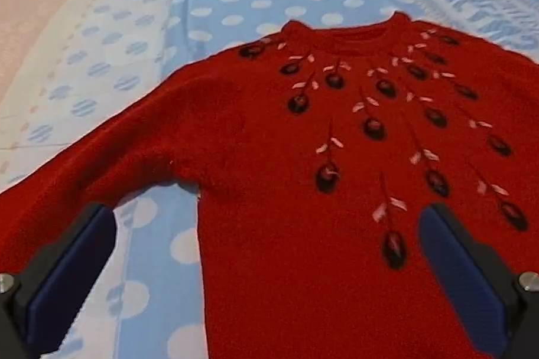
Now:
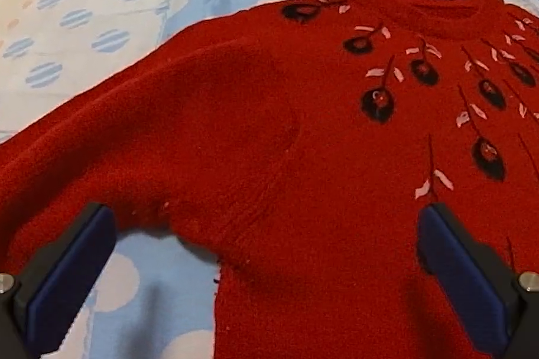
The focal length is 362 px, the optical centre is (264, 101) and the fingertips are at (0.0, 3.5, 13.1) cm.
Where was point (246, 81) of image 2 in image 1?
[214, 97]
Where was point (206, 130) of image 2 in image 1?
[190, 128]
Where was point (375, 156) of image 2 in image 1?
[292, 133]
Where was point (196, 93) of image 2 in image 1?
[183, 106]
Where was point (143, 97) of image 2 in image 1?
[150, 115]
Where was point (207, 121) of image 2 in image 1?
[189, 124]
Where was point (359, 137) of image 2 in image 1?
[283, 124]
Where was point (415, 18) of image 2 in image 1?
[334, 44]
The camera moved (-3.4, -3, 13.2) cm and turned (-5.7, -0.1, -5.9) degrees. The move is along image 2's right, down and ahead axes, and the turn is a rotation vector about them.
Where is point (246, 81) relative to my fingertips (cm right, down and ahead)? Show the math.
In image 1: (214, 97)
Lens distortion: small
Corrected for the turn = (214, 97) rotated by (5.7, 0.1, 5.9) degrees = (217, 56)
Shift in x = 217 − 246 = -29 px
Pixels from centre = 217 − 264 = -47 px
Depth = (focal length × move right − pixels from centre × move ahead) / shift = (362 × (-3.4) − (-47) × 13.2) / (-29) = (-1230.8 − (-620.4)) / (-29) = -610.4 / (-29) = 21.0 cm
Right of the camera = (x − centre x) × depth / focal length = (246 − 264) × 21.0 / 362 = -1.0 cm
Down from the camera = (y − centre y) × depth / focal length = (81 − 101) × 21.0 / 362 = -1.2 cm
From the fingertips = (right, down, depth) − fingertips = (-1.0, -1.2, 21.0) − (0.0, 3.5, 13.1) = (-1.0, -4.7, 7.9) cm
Would closing now pinch that exact spot? no
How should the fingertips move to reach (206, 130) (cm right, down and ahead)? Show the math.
In image 1: (190, 128)
Lens distortion: small
Corrected for the turn = (190, 128) rotated by (5.7, 0.1, 5.9) degrees = (190, 84)
Shift in y = 84 − 130 = -46 px
Pixels from centre = 84 − 101 = -17 px
Depth = (focal length × move down − pixels from centre × move ahead) / shift = (362 × (-3) − (-17) × 13.2) / (-46) = (-1086 − (-224.4)) / (-46) = -861.6 / (-46) = 18.7 cm
Right of the camera = (x − centre x) × depth / focal length = (206 − 264) × 18.7 / 362 = -3.0 cm
Down from the camera = (y − centre y) × depth / focal length = (130 − 101) × 18.7 / 362 = 1.5 cm
From the fingertips = (right, down, depth) − fingertips = (-3.0, 1.5, 18.7) − (0.0, 3.5, 13.1) = (-3.0, -2.0, 5.6) cm
Would closing now pinch that exact spot? no
